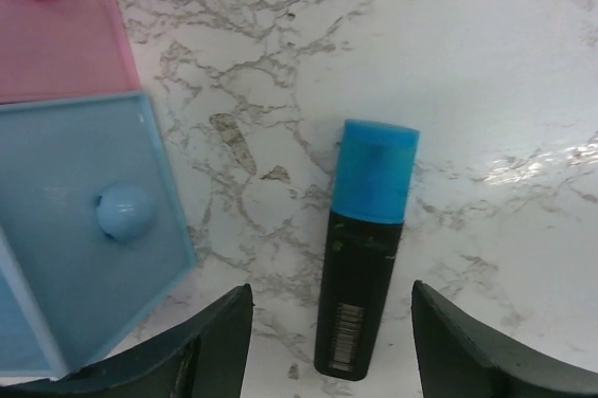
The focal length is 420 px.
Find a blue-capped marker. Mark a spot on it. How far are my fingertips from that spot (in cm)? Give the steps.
Where the fingertips would meet: pixel (331, 292), depth ≈ 14.9 cm
Blue-capped marker: pixel (375, 165), depth ≈ 13.8 cm
Ahead = object depth - fingertip depth = 13.8 - 14.9 = -1.1 cm
Right of the fingertips ≈ 1.5 cm
Down from the fingertips ≈ -4.4 cm
Straight-line distance = sqrt(ahead^2 + right^2 + down^2) = sqrt((-1.1)^2 + 1.5^2 + (-4.4)^2) = 4.8 cm
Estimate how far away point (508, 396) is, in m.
0.067
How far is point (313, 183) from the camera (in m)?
0.161
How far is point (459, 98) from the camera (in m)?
0.143
